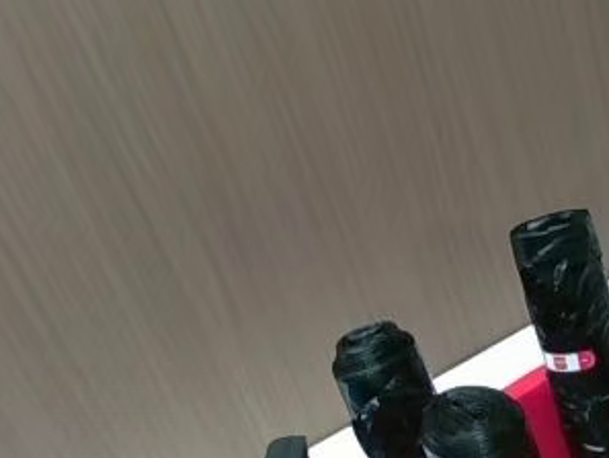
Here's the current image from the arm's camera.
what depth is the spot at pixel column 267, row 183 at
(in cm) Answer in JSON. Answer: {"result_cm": 56.3}
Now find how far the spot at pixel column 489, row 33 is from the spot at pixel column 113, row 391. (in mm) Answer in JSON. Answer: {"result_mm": 361}
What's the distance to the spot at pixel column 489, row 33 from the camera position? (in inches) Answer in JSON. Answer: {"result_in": 23.0}
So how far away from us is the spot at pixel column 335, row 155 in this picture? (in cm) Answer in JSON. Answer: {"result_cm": 57.2}
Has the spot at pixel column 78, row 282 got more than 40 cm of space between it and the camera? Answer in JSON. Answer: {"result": true}
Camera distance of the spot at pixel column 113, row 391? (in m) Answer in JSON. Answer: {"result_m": 0.562}
